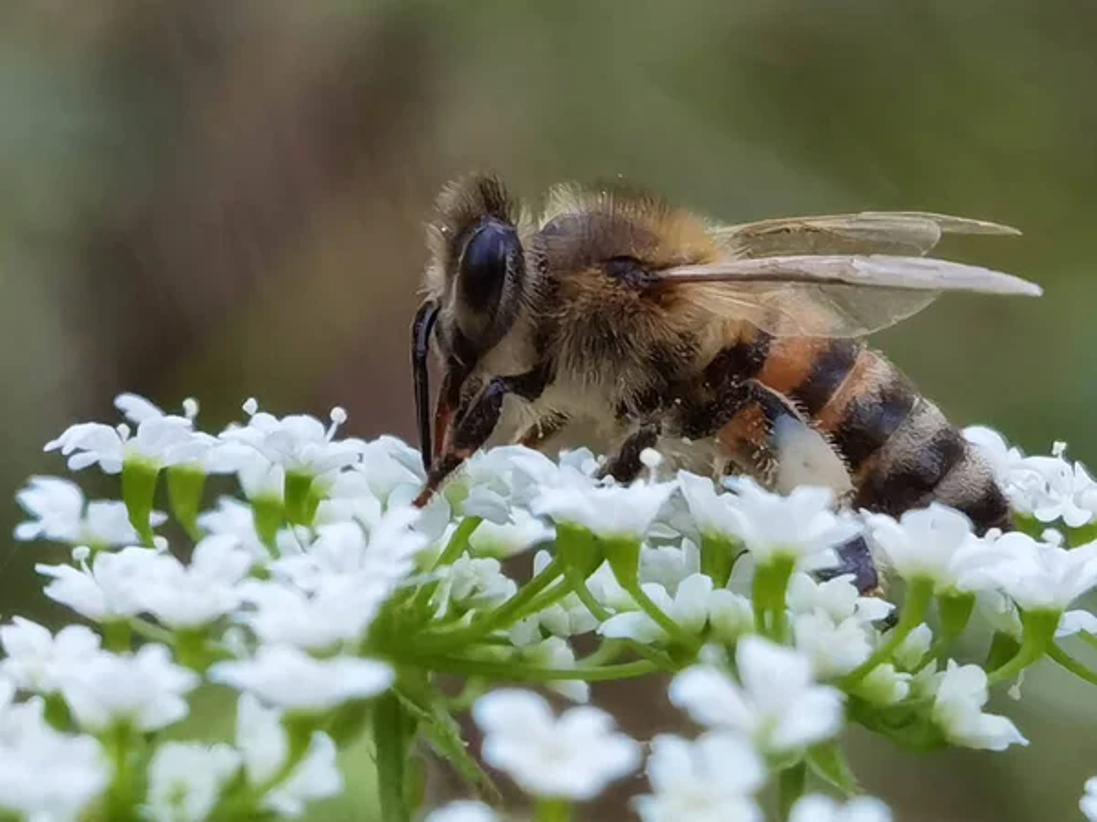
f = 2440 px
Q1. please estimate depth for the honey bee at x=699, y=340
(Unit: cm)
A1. Roughly 5 cm.

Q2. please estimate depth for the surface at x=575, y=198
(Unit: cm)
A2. Roughly 5 cm.

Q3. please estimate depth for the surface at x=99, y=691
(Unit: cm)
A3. Roughly 4 cm.

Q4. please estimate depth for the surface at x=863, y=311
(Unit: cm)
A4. Roughly 5 cm.

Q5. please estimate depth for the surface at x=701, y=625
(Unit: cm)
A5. Roughly 4 cm.

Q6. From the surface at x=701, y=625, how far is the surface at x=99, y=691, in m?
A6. Roughly 0.01 m.

